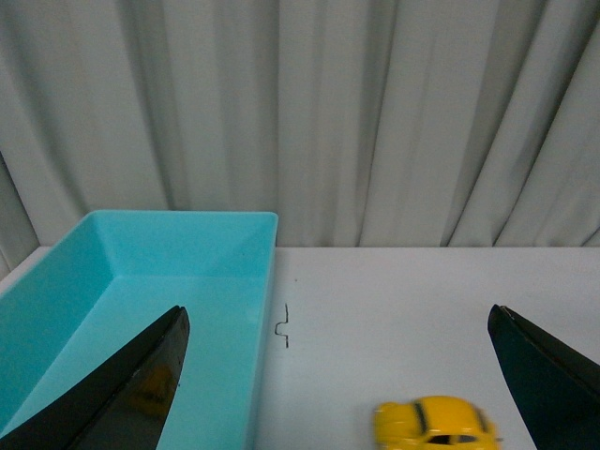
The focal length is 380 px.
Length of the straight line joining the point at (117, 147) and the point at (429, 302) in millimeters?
446
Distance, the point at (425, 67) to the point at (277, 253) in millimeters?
318
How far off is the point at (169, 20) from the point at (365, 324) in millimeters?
408
